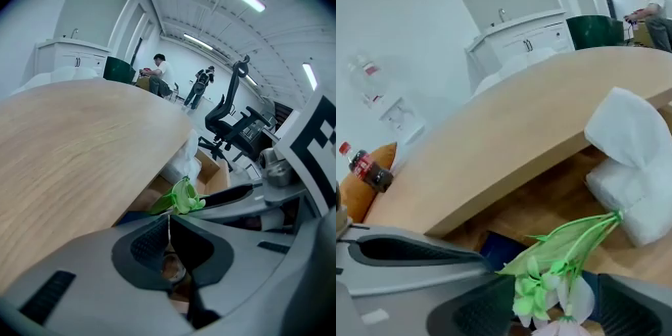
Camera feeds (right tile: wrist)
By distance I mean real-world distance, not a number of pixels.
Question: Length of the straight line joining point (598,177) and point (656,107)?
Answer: 8.4 centimeters.

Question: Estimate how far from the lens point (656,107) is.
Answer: 8.9 centimeters.

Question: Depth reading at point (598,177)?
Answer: 12.4 centimeters.

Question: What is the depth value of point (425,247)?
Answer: 10.4 centimeters.

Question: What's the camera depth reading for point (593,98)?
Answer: 12.5 centimeters.

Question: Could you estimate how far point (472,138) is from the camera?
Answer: 21.3 centimeters.

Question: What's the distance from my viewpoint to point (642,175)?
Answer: 9.3 centimeters.

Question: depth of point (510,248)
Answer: 16.7 centimeters.

